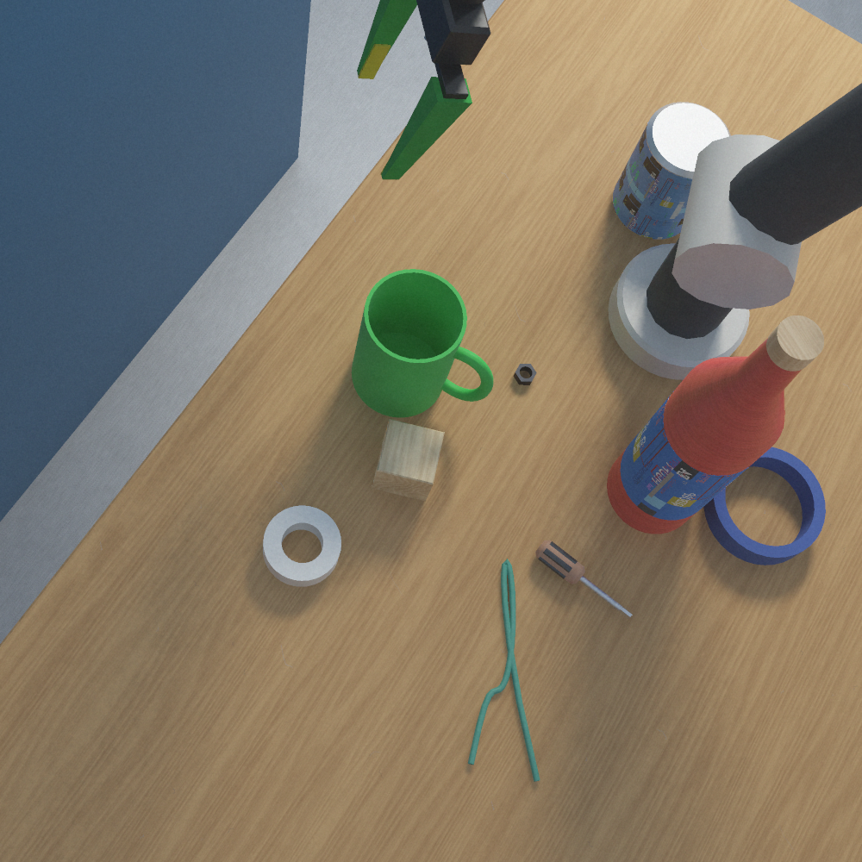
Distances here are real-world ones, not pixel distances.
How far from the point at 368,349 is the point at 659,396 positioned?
0.896ft

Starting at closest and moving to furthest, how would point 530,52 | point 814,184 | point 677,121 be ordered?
point 814,184, point 677,121, point 530,52

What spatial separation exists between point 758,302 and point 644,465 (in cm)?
15.0

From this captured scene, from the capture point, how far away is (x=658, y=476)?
94.6 centimetres

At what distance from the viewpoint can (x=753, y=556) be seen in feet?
3.379

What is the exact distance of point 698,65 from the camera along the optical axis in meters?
1.217

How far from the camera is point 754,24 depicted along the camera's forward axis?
1.244 meters

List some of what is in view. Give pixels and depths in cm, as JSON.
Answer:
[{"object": "can", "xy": [665, 169], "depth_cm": 104.4}, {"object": "nut", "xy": [527, 369], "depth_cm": 107.3}]

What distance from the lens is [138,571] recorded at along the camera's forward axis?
972 mm

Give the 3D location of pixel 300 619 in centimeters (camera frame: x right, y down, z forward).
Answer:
(-10.0, 14.4, 97.6)

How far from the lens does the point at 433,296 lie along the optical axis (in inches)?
39.22

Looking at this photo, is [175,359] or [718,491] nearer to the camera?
[718,491]

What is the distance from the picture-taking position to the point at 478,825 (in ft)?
3.089

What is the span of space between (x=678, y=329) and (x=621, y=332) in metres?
0.048

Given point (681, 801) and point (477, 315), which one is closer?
point (681, 801)

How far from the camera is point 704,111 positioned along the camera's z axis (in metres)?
1.063

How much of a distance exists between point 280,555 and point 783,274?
1.397 ft

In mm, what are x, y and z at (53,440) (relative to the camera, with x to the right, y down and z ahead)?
(-529, 13, 1792)
